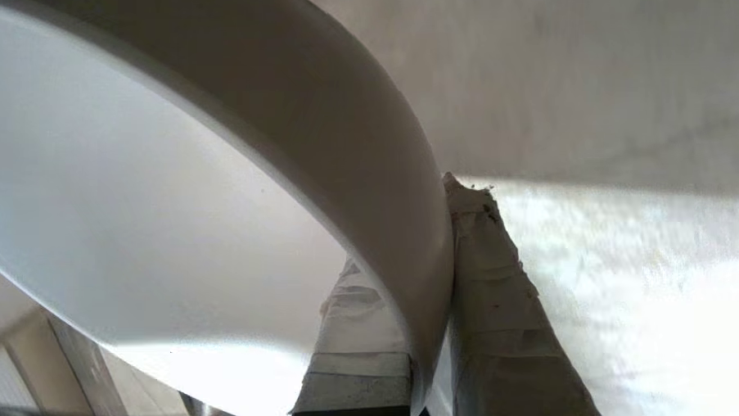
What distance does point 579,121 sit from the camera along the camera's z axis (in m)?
0.628

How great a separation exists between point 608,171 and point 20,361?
52.91 inches

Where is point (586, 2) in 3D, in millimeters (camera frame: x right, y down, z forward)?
(238, -224, 576)

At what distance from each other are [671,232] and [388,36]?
0.432 metres

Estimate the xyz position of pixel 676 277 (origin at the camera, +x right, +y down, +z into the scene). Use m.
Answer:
(0.397, 0.089, 0.662)

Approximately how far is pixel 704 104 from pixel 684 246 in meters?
0.180

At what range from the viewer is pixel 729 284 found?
63.9 cm

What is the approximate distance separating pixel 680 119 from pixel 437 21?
0.995 ft

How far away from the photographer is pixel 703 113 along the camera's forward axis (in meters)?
0.572

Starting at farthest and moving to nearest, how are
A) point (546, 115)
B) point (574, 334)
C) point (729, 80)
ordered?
point (574, 334) → point (546, 115) → point (729, 80)

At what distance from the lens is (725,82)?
1.809 ft

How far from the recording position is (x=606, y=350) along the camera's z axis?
2.462 ft

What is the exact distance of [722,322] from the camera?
2.178ft

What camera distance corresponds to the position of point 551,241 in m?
0.709

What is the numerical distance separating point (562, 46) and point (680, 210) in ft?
0.803

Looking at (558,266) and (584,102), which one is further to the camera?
(558,266)

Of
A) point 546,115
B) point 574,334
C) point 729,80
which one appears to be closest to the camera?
point 729,80

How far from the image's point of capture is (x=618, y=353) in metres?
0.746

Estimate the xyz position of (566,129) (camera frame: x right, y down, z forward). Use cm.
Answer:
(24.0, -9.5, 63.8)

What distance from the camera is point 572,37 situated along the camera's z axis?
1.953 feet

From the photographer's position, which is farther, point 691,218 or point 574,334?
point 574,334

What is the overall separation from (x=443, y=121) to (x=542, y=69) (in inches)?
5.51

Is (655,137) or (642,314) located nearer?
(655,137)
